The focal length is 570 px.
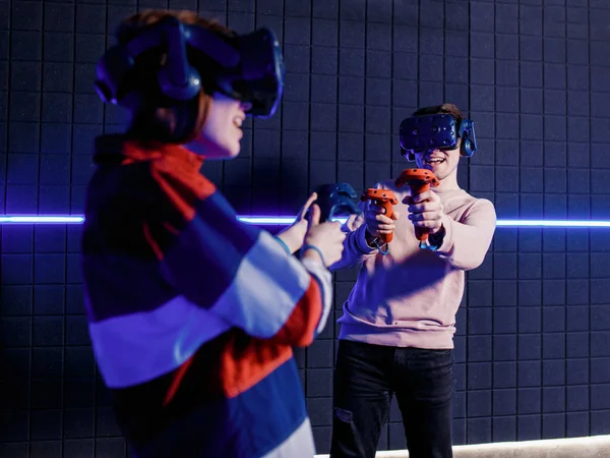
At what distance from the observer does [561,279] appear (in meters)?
3.13

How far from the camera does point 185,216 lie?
83cm

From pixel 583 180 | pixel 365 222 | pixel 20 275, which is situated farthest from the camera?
pixel 583 180

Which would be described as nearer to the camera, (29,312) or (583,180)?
(29,312)

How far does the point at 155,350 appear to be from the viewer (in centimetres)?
87

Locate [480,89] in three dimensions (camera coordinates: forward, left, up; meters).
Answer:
(3.06, -0.94, 0.75)

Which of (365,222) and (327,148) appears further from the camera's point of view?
(327,148)

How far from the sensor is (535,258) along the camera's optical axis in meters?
3.09

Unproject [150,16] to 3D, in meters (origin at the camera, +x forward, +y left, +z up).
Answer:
(0.97, 0.26, 0.36)

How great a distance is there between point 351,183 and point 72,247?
137cm

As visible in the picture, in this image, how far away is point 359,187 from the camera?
2.92 m

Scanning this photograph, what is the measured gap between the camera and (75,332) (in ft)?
8.71

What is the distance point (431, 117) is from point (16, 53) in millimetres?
1961

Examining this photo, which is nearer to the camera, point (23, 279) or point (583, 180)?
point (23, 279)

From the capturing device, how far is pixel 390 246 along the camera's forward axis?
1.92 meters

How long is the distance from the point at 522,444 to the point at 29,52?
3.14 m

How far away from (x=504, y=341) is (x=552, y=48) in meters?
1.62

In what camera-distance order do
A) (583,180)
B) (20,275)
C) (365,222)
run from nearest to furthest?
(365,222) → (20,275) → (583,180)

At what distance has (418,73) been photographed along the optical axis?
298 centimetres

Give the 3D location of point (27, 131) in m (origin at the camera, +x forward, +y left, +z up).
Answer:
(2.65, 1.28, 0.45)

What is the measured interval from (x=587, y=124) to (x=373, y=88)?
125cm

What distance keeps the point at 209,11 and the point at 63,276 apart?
1.45 meters

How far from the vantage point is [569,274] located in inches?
124
